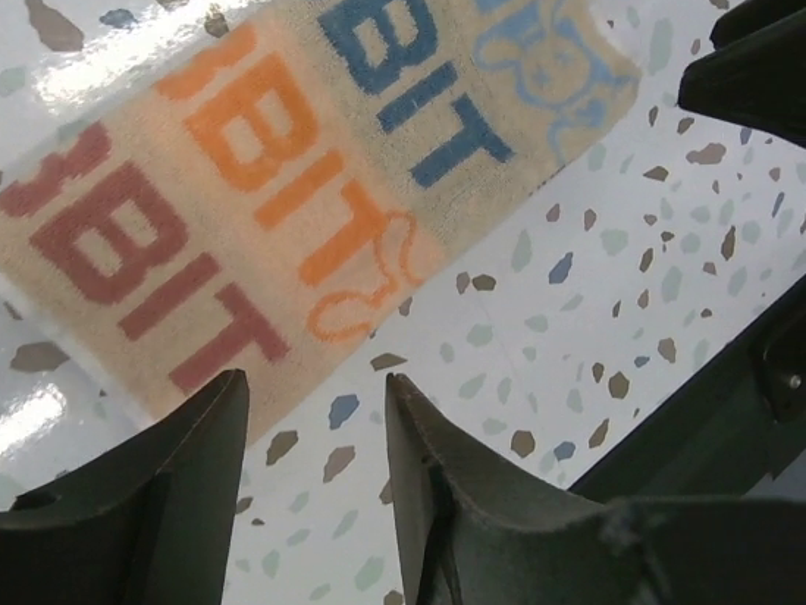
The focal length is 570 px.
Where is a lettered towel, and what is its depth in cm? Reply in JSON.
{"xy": [250, 213], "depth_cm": 22.3}
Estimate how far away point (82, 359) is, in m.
0.216
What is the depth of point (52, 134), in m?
0.197
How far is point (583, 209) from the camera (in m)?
0.295
